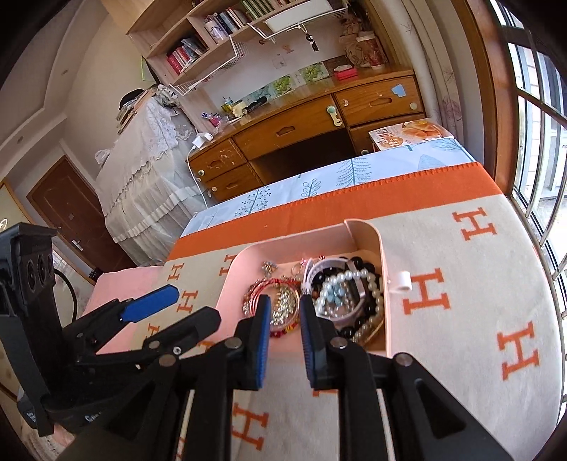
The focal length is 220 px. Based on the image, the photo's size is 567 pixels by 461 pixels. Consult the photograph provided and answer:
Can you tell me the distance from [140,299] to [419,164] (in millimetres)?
402

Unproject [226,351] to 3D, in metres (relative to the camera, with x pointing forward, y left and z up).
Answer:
(0.073, 0.022, -0.040)

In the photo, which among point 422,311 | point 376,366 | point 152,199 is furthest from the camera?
point 152,199

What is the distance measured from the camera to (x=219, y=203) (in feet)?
4.170

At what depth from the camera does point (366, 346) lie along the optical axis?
0.163m

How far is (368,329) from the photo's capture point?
0.162 m

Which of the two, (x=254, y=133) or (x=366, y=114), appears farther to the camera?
(x=254, y=133)

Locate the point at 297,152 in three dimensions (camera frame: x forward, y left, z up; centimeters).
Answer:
(102.5, -6.5, 46.5)

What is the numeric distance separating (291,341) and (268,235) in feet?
0.588

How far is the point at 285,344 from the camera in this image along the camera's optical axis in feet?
0.680

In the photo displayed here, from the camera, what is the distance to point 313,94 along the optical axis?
67.5 centimetres

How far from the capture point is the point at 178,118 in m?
1.068

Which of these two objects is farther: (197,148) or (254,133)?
(197,148)

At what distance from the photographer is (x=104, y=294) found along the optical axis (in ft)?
3.449

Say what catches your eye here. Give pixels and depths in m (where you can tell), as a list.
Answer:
- pink tray [234, 280]: 0.258 m
- small white tag [401, 280]: 0.162 m
- pearl bracelet [370, 278]

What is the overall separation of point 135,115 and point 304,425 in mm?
1685

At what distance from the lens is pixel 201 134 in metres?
1.030

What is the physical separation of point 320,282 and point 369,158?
26.8 cm
